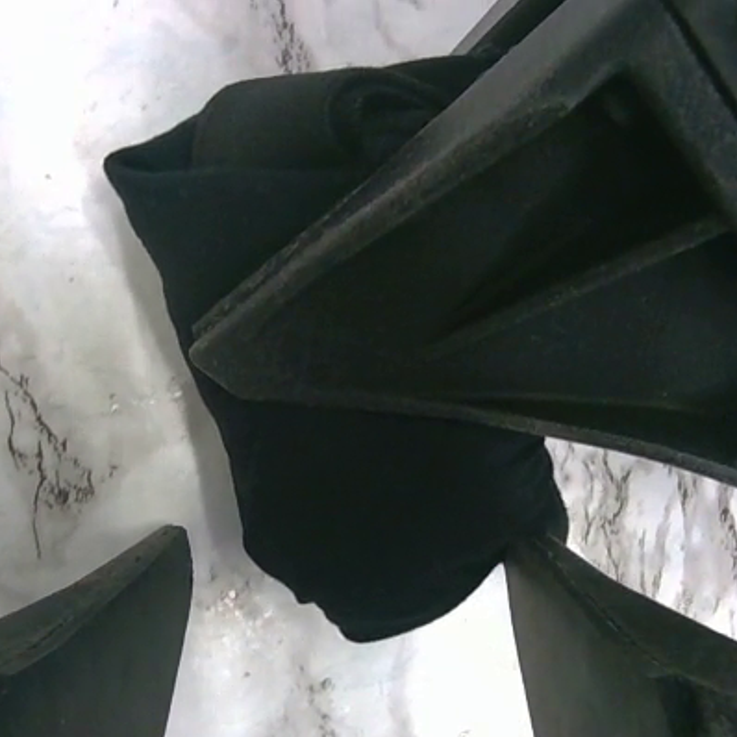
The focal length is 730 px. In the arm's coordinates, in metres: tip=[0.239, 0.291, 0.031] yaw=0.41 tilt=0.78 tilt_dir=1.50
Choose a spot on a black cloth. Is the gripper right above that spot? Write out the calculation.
Black cloth: pixel (376, 513)
Going straight down, the gripper lands at: (345, 540)
Error right in the picture ≈ -0.002 m
Error up in the picture ≈ 0.011 m
Picture right, in the arm's axes = (cos(yaw), sin(yaw)) = (cos(0.41), sin(0.41)) = (0.917, 0.399)
Picture up, in the arm's axes = (-sin(yaw), cos(yaw)) = (-0.399, 0.917)
Move = error right · picture right + error up · picture up = -0.002 · (0.917, 0.399) + 0.011 · (-0.399, 0.917) = (-0.006, 0.009) m
New position = tip + move = (0.239, 0.291) + (-0.006, 0.009) = (0.233, 0.300) m
Distance to move = √((-0.006)² + 0.009²) = 0.011 m
Lined up (within 0.02 m)? 0.011 < 0.02, so yes
